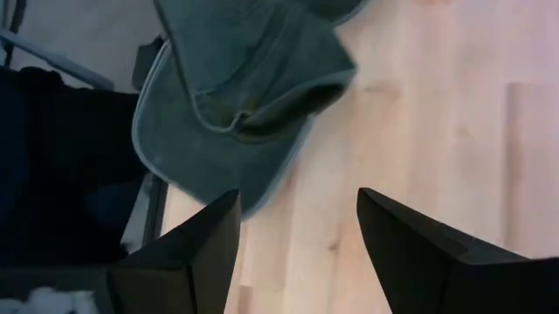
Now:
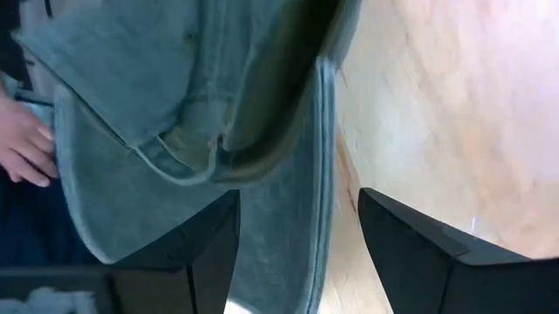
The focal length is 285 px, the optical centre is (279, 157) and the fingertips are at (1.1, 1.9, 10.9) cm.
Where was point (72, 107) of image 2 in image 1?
[168, 55]
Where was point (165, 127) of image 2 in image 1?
[209, 91]
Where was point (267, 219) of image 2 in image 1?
[247, 166]
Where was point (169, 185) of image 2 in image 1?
[198, 123]
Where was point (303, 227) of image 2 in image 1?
[268, 178]
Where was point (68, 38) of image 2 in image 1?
[186, 17]
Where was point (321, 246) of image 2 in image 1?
[274, 186]
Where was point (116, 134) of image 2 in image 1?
[184, 82]
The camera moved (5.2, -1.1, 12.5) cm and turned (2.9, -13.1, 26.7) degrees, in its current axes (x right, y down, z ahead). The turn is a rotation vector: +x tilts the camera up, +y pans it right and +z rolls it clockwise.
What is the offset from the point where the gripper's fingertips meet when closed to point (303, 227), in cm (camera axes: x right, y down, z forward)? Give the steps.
In image 1: (268, 178)
Lens distortion: small
Without the rotation = (268, 178) rotated by (-2.9, 13.1, -26.7) degrees = (346, 180)
Shift in y = 180 - 227 = -47 px
Pixels from centre = 180 - 157 = 23 px
Depth = (focal length · move down - pixels from centre · move ahead) / shift = (285 · (-1.1) - 23 · 12.5) / (-47) = (-313.5 - 287.5) / (-47) = -601 / (-47) = 12.8 cm
Right of the camera = (x - centre x) · depth / focal length = (303 - 279) · 12.8 / 285 = 1.1 cm
Down from the camera = (y - centre y) · depth / focal length = (227 - 157) · 12.8 / 285 = 3.1 cm
Offset = (right, down, depth) - fingertips = (1.1, 3.1, 12.8) - (1.1, 1.9, 10.9) = (0.0, 1.2, 1.9) cm
Is that point where the fingertips would close? no
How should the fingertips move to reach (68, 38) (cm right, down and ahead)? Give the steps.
In image 1: (186, 17)
Lens distortion: small
Without the rotation = (186, 17) rotated by (-2.9, 13.1, -26.7) degrees = (209, 80)
Shift in x = 209 - 68 = 141 px
Pixels from centre = 209 - 279 = -70 px
Depth = (focal length · move right - pixels from centre · move ahead) / shift = (285 · 5.2 - (-70) · 12.5) / 141 = (1482 - (-875)) / 141 = 2357 / 141 = 16.7 cm
Right of the camera ≈ -12.5 cm
Down from the camera ≈ -7.1 cm
Offset = (right, down, depth) - fingertips = (-12.5, -7.1, 16.7) - (1.1, 1.9, 10.9) = (-13.6, -9.0, 5.8) cm
Is that point where the fingertips would close? no
